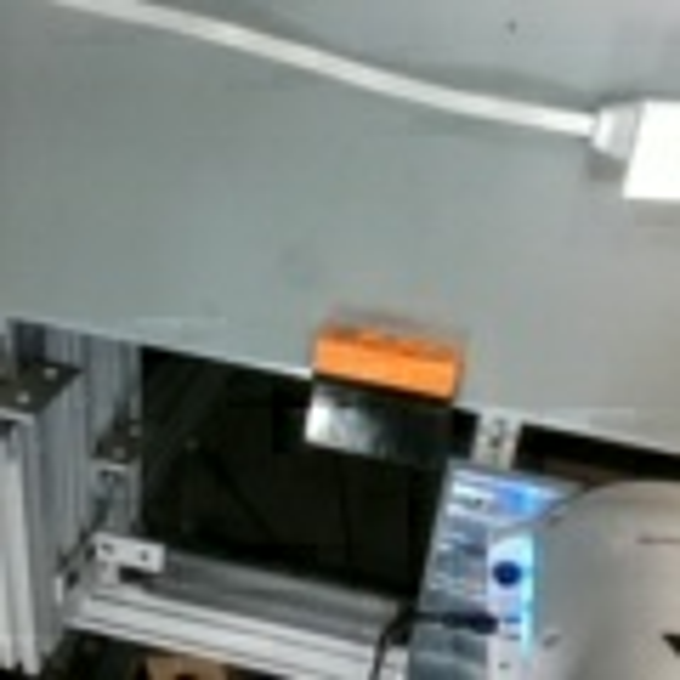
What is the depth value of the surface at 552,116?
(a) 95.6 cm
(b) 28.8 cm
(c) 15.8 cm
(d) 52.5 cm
b
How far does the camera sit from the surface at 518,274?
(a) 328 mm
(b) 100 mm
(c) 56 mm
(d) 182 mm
a
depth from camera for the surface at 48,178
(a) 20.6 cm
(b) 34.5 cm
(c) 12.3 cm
b
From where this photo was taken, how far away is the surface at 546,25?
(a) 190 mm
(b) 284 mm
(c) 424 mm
b
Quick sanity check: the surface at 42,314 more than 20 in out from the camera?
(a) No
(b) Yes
a
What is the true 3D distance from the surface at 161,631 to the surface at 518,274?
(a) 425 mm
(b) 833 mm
a
